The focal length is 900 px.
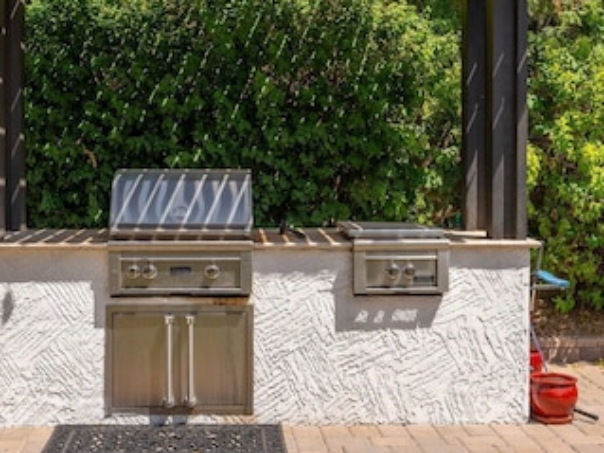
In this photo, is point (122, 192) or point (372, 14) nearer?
point (122, 192)

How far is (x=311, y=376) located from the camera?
5475 mm

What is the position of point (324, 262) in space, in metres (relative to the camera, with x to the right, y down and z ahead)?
(0.13, 0.21, 5.44)

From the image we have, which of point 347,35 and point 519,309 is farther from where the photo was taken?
point 347,35

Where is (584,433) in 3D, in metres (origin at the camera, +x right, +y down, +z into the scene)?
(1.63, 1.19, 5.47)

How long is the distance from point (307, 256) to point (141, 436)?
140 cm

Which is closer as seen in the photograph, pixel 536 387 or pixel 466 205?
pixel 536 387

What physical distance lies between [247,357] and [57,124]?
2592 millimetres

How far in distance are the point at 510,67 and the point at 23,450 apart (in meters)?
3.66

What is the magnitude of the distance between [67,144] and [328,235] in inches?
88.1

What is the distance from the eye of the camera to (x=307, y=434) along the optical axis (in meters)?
5.32

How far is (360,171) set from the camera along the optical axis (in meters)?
7.21

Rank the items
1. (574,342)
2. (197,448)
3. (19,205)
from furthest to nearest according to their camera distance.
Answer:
(574,342) > (19,205) > (197,448)

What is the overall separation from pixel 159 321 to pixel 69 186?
81.2 inches

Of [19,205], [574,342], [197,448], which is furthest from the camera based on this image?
[574,342]

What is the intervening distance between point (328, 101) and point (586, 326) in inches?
115

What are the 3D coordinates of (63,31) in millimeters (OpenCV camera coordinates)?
(-1846, -1506, 6811)

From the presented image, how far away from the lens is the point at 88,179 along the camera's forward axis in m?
6.87

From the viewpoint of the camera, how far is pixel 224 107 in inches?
272

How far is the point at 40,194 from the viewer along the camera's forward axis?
271 inches

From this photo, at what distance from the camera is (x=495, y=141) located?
18.8 ft

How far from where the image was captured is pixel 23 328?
5.30 meters

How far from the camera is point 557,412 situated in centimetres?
560
